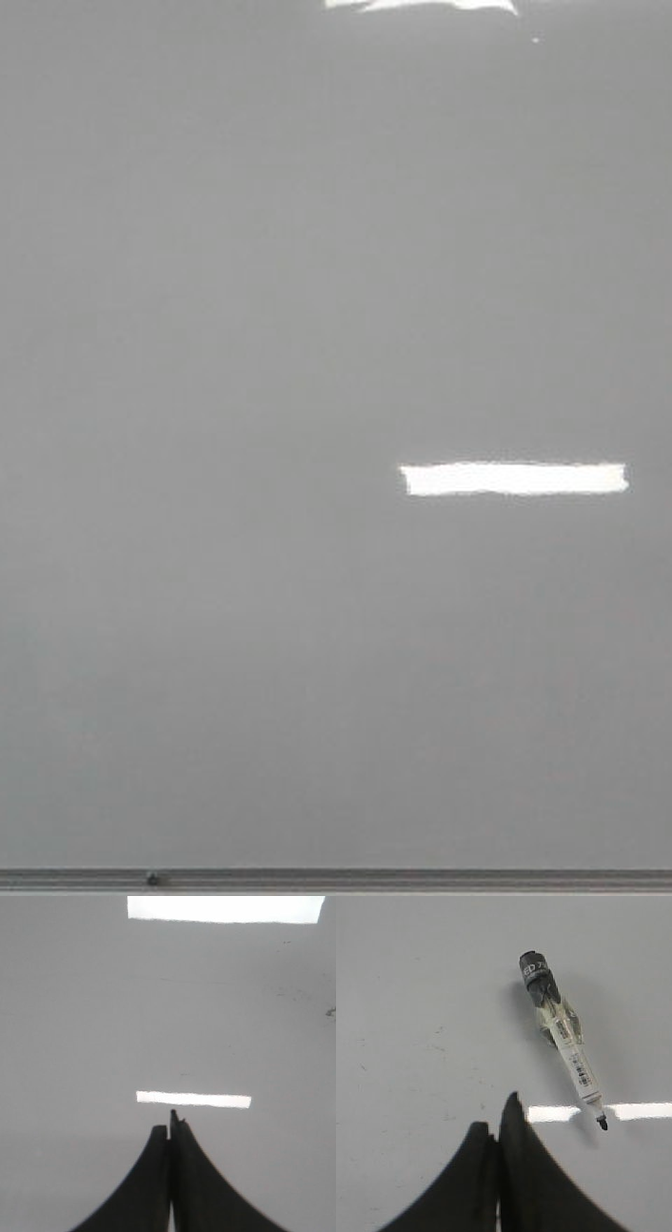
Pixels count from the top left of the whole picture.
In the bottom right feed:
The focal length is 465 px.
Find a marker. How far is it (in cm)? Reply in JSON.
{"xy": [564, 1035], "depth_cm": 32.7}
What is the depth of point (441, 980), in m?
0.362
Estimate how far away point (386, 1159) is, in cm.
33.1
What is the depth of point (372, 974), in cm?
36.3
